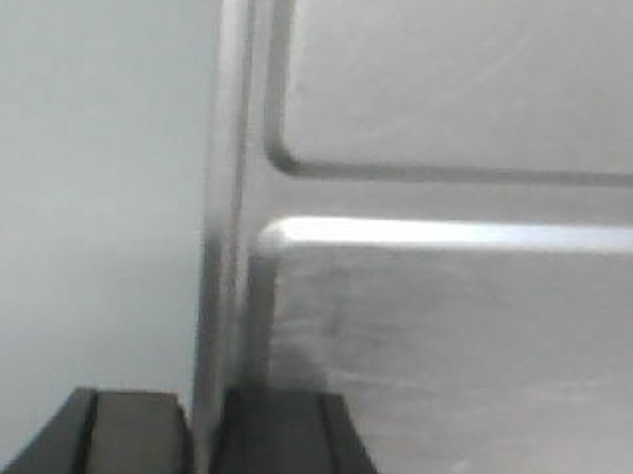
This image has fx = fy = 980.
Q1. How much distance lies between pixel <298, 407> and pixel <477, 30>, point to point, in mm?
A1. 50 millimeters

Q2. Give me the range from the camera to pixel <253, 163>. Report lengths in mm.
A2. 120 millimeters

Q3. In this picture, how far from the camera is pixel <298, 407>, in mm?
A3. 113 millimeters

